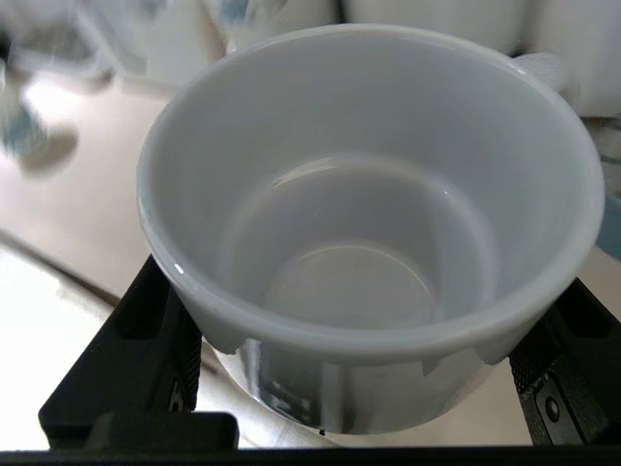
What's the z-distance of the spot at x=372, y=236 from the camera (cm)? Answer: That's 13.0 centimeters.
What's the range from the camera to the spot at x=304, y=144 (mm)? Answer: Roughly 117 millimeters.
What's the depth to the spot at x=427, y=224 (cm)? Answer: Roughly 12.1 centimeters from the viewpoint.
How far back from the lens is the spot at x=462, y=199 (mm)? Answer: Around 113 millimeters.
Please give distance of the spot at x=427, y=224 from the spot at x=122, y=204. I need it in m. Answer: I'd say 0.431 meters.
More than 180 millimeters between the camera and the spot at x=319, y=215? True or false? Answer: False.
